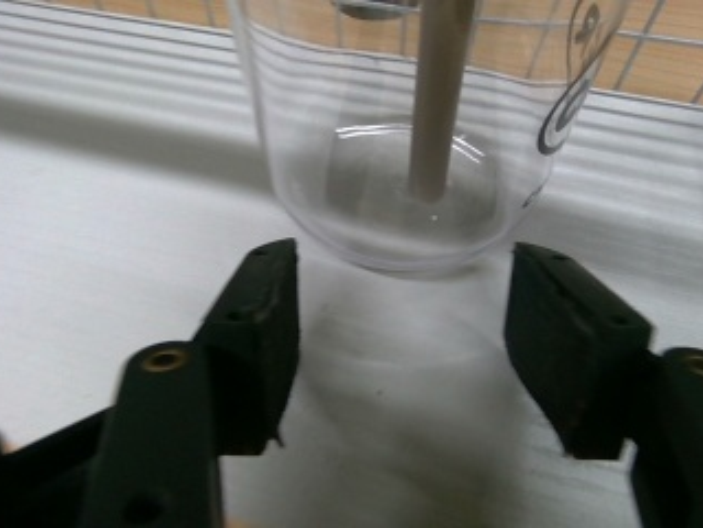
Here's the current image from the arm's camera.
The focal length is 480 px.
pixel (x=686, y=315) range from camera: 11.4 centimeters
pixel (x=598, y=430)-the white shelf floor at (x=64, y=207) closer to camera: pixel (x=598, y=430)
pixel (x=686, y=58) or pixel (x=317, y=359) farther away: pixel (x=686, y=58)
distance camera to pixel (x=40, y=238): 13.2 centimeters
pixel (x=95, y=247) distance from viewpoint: 13.0 centimeters
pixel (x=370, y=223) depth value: 12.3 centimeters
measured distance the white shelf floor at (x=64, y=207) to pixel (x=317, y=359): 8.8 centimeters
